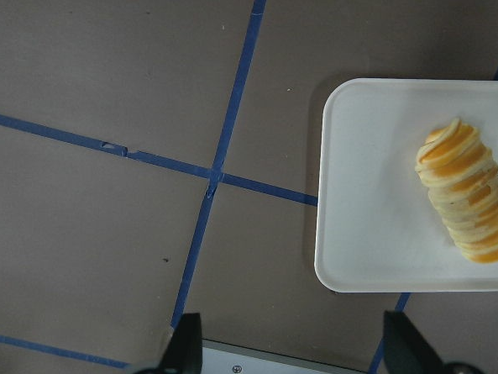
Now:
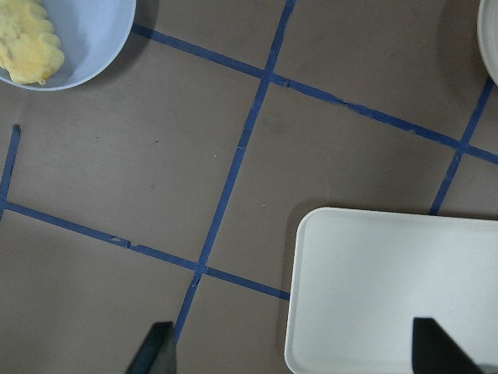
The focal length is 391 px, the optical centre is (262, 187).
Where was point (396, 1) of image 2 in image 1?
out of view
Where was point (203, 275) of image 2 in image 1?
[220, 183]
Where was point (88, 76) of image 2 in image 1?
out of view
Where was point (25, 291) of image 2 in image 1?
[6, 218]
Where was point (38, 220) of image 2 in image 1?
[9, 129]
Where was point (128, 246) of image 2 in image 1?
[125, 154]
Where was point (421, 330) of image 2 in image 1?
on the gripper
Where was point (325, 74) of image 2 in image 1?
out of view
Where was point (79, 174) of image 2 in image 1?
[53, 64]
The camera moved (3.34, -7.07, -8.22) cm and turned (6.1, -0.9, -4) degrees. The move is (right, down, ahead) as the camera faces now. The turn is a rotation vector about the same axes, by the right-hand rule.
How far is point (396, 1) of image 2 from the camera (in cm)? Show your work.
In image 1: out of view, so can't triangulate
Depth by eye ≈ 41.5 cm
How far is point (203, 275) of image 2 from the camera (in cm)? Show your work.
In image 1: (220, 183)
Lens distortion: small
Without the rotation = (220, 183) rotated by (-6.1, 0.9, 4) degrees = (225, 222)
Shift in y = 222 - 275 = -53 px
Pixels from centre = 222 - 187 = 35 px
Depth = (focal length * move down - pixels from centre * move ahead) / shift = (391 * (-7.07) - 35 * (-8.22)) / (-53) = (-2764.37 - (-287.7)) / (-53) = -2476.67 / (-53) = 46.7 cm
